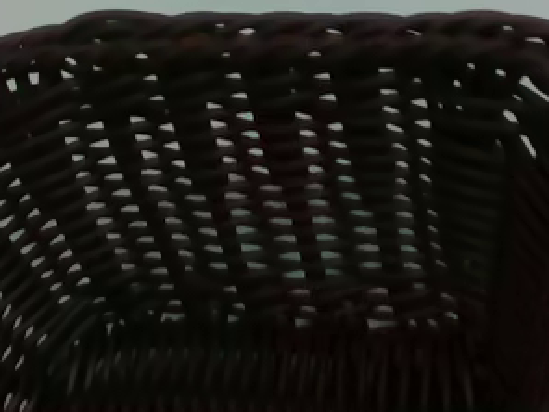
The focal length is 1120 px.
Operator: Which is at less depth: the spot at pixel (x=499, y=101) or the spot at pixel (x=373, y=240)? Answer in a sentence.
Robot: Between the spot at pixel (x=499, y=101) and the spot at pixel (x=373, y=240), the one more in the foreground is the spot at pixel (x=499, y=101).
Operator: Tell me the distance from the camera to the spot at pixel (x=232, y=370). Answer in a sentence.
Robot: Seen from the camera, the spot at pixel (x=232, y=370) lies at a depth of 327mm.
Operator: How far from the camera would you say the spot at pixel (x=101, y=47) is? Use a full sentence.
Robot: The camera's distance to the spot at pixel (x=101, y=47) comes out to 286mm.
